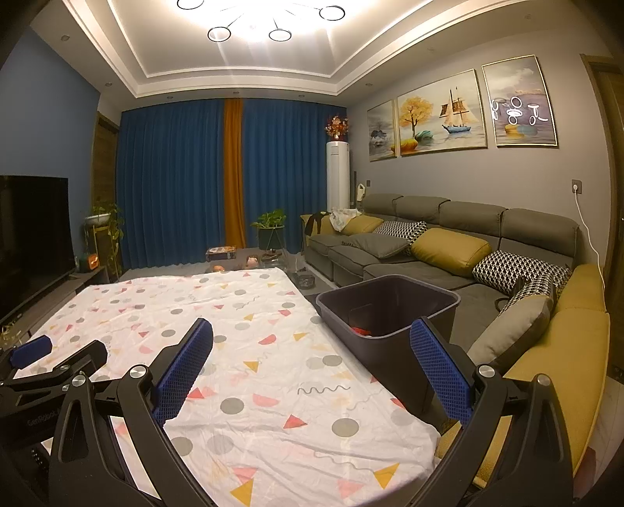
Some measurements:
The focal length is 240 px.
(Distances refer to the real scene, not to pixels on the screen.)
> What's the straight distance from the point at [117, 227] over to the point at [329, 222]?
~2.58 m
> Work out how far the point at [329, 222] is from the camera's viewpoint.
~3.04 m
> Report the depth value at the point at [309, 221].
~3.03 m
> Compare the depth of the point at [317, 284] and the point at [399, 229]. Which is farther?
the point at [399, 229]
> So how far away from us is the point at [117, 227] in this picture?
~2.01 m
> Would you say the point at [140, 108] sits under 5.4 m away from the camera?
yes
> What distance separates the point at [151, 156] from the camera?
~2.68 m
